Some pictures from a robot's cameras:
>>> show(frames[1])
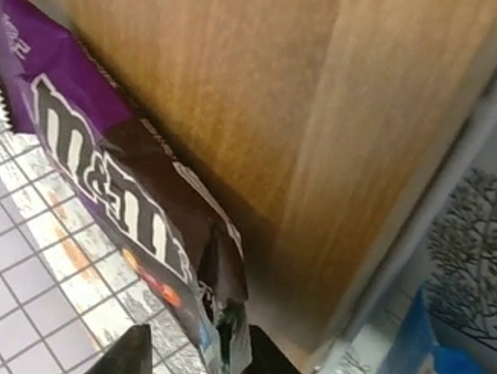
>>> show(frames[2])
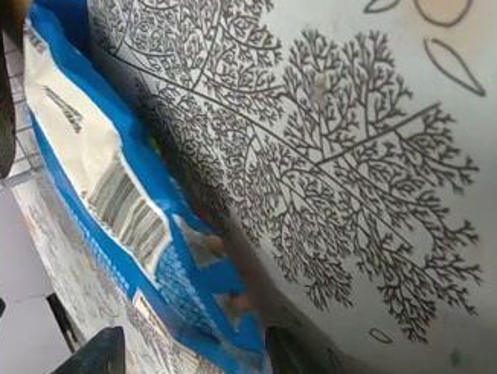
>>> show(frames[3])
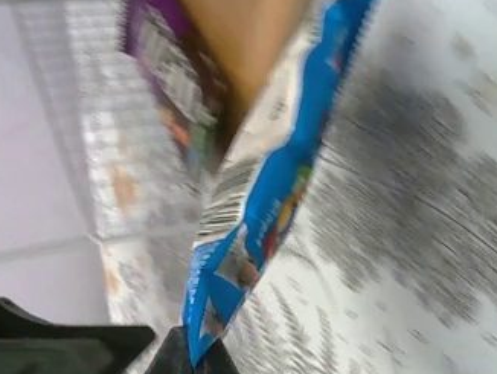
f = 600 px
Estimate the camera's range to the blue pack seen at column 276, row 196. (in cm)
About 14.4 cm.
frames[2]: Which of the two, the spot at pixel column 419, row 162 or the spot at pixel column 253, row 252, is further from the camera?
The spot at pixel column 253, row 252.
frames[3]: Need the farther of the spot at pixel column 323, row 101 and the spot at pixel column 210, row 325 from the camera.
The spot at pixel column 323, row 101.
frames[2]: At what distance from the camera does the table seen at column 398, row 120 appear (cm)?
About 8.4 cm.
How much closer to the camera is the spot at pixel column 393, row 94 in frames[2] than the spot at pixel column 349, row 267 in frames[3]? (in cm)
15.5 cm.
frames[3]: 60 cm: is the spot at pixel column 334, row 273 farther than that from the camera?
No.
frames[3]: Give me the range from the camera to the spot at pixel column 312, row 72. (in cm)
About 16.1 cm.
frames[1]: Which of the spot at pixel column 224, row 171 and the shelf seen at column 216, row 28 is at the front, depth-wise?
The shelf seen at column 216, row 28.
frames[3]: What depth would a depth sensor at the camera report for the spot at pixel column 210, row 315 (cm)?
About 12.6 cm.
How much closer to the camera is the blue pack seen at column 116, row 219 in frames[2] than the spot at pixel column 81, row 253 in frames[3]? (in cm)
54.0 cm.
